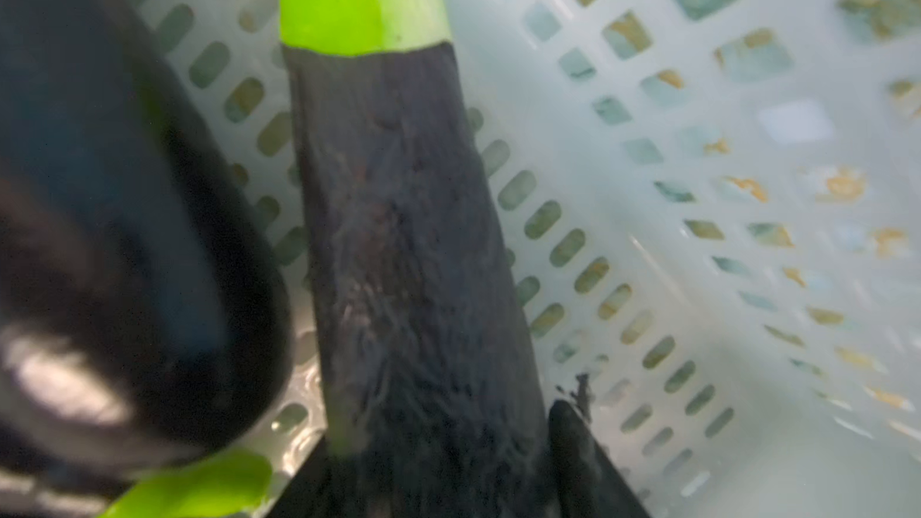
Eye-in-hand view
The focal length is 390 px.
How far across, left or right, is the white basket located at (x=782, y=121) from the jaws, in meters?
Right by 0.055 m.
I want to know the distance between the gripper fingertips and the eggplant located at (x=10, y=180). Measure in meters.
Around 0.090 m.
